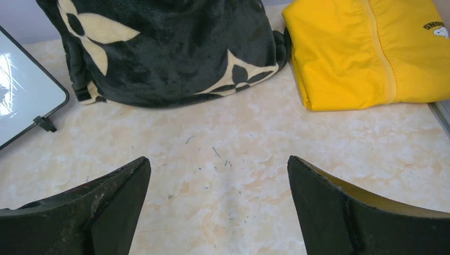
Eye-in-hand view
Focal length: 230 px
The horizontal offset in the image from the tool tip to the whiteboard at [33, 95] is 14 inches left.
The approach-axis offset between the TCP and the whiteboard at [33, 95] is 9 inches.
